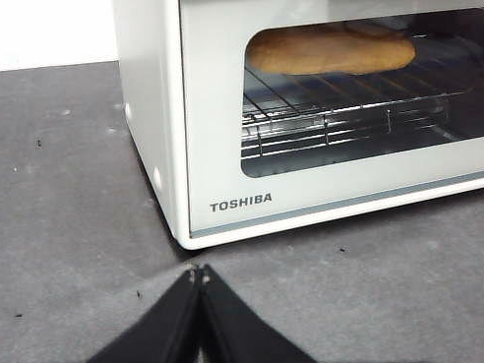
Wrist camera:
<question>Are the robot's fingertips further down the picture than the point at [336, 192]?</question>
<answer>Yes.</answer>
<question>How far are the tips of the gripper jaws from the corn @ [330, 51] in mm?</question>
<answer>~278 mm.</answer>
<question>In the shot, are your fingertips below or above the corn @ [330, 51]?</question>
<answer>Below.</answer>
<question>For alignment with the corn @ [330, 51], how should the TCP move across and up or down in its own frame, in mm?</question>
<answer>Right: 99 mm / up: 50 mm.</answer>
